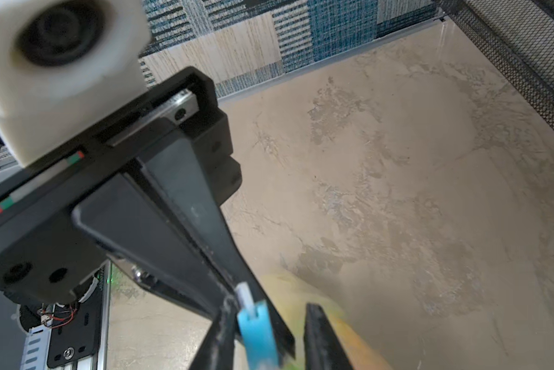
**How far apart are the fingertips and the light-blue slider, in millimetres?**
4 mm

